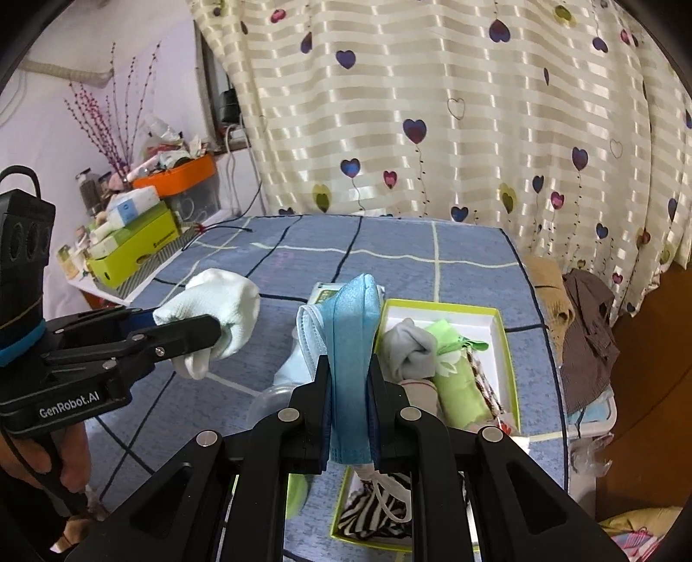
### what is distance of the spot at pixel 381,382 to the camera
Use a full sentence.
The spot at pixel 381,382 appears at a camera distance of 0.098 meters.

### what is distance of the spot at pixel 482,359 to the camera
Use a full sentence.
The spot at pixel 482,359 appears at a camera distance of 0.291 meters.

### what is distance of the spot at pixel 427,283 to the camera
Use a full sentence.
The spot at pixel 427,283 appears at a camera distance of 0.411 meters.

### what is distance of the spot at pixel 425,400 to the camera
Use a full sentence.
The spot at pixel 425,400 appears at a camera distance of 0.218 meters.

